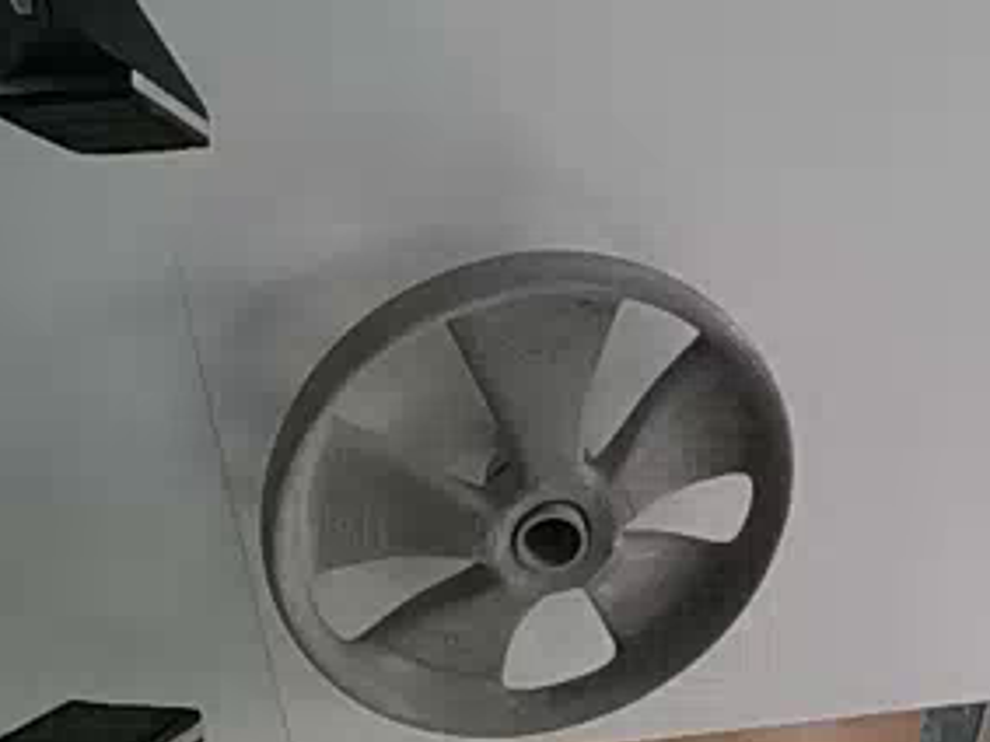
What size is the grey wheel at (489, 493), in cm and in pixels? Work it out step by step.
Real span ≈ 27.0 cm
Edges: (267, 493), (788, 493)
Span in the image = 788 - 267 = 521 px
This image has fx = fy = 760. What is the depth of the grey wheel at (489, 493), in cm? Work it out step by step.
Distance = focal length * real span / span in the image = 760 * 27.0 / 521 = 39.4 cm
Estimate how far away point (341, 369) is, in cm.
32.4
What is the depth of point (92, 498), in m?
0.470
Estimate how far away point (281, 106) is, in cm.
38.4
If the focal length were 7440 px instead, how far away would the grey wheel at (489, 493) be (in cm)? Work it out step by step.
Distance = focal length * real span / span in the image = 7440 * 27.0 / 521 = 385.6 cm
